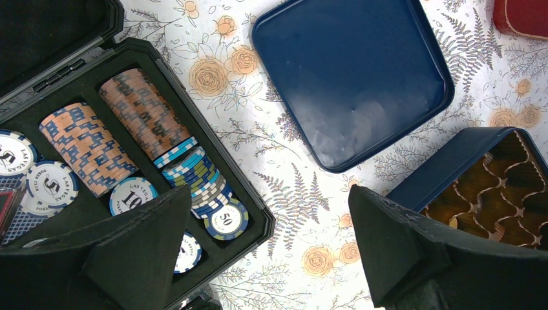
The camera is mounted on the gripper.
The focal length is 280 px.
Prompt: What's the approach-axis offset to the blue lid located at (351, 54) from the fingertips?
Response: 0.204 metres.

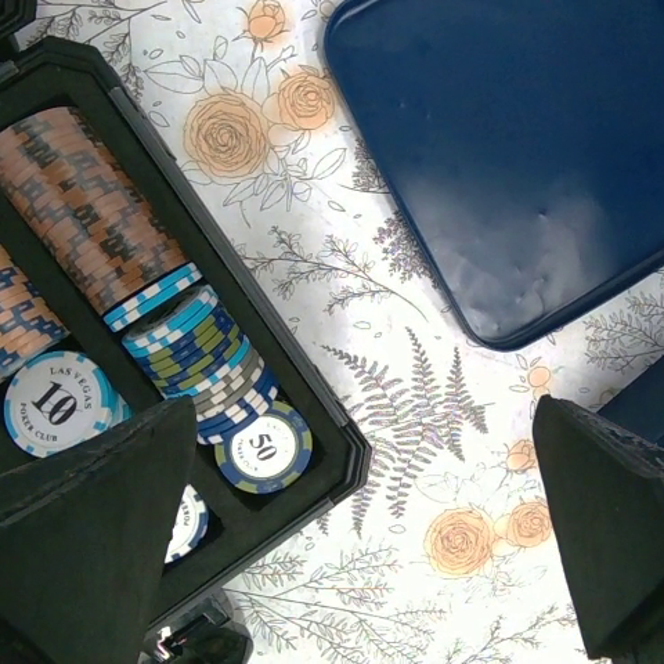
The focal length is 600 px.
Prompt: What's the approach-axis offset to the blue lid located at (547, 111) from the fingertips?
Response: 0.202 metres.

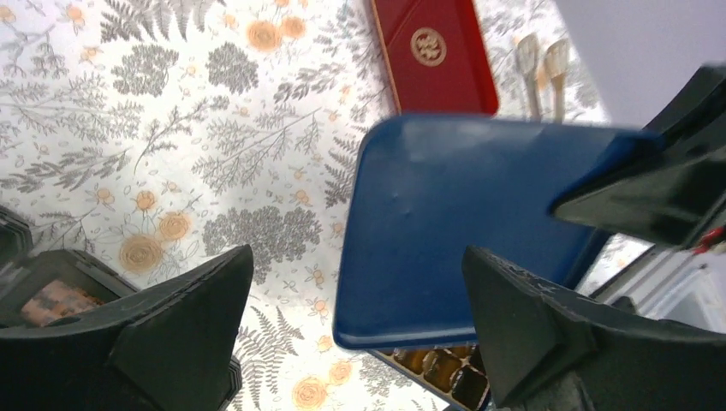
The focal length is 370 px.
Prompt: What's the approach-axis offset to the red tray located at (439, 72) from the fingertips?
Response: 0.408 metres.

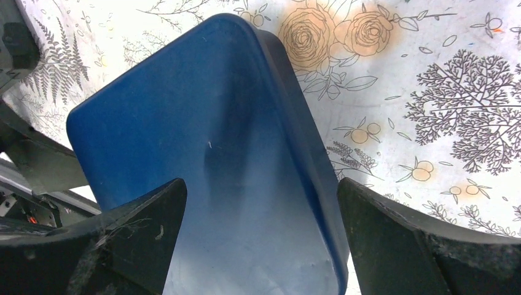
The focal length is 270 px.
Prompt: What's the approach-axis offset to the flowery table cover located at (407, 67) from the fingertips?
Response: 0.062 metres.

